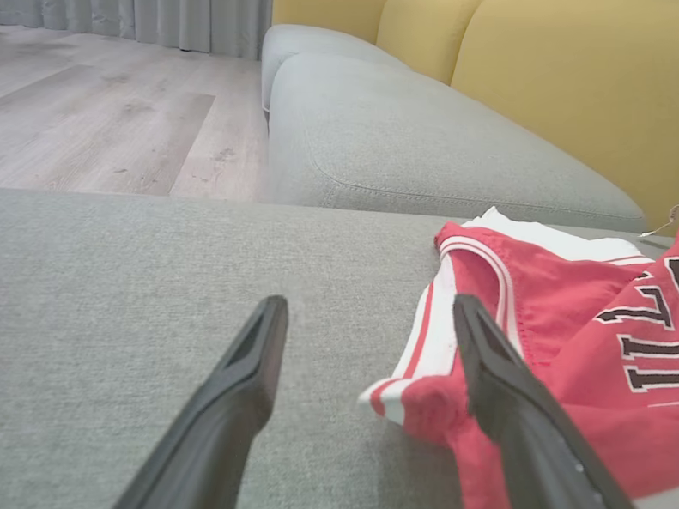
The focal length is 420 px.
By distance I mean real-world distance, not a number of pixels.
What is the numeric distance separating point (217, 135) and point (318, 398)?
5.187 feet

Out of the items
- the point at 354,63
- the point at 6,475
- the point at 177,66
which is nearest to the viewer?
the point at 6,475

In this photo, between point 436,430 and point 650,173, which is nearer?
point 436,430

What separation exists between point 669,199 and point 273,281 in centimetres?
70.5

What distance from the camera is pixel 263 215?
31.8 centimetres

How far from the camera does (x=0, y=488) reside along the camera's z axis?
0.119 meters

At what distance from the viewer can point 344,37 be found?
2120 millimetres

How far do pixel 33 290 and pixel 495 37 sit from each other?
1.363 meters

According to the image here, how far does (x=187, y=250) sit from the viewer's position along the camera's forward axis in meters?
0.244

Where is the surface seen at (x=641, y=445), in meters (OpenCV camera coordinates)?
(0.097, 0.061, 0.123)

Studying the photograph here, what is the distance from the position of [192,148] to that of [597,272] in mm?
1406

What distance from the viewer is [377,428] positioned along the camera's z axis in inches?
5.99

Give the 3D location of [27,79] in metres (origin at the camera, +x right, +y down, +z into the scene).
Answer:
(-1.307, -0.737, 1.836)

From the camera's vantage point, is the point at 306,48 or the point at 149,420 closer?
the point at 149,420

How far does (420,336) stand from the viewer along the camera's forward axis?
189mm

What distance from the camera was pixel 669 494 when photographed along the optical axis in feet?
0.401

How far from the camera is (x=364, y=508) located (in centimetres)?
12.7

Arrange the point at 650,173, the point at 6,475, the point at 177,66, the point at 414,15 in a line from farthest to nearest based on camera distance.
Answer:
the point at 177,66 > the point at 414,15 > the point at 650,173 > the point at 6,475

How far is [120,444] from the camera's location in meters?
0.136

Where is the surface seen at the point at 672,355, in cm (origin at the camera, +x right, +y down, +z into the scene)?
(16.1, 4.9, 18.7)

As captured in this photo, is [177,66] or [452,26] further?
[177,66]

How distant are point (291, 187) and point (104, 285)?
1.329 feet

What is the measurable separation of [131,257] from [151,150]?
1282mm
